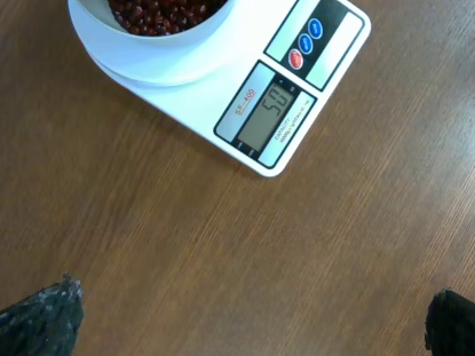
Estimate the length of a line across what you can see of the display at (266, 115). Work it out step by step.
True span: about 5.2 cm
Endpoints: (247, 145), (284, 90)
Span in pixels = sqrt((284 - 247)^2 + (145 - 90)^2) = 66 px
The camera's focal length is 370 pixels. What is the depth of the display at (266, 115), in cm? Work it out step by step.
Depth = focal length * true span / span in pixels = 370 * 5.2 / 66 = 29.2 cm
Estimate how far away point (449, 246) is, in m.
0.30
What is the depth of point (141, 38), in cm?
22.7
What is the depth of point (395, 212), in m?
0.30
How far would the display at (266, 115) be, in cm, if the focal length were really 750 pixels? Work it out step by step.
Depth = focal length * true span / span in pixels = 750 * 5.2 / 66 = 59.1 cm
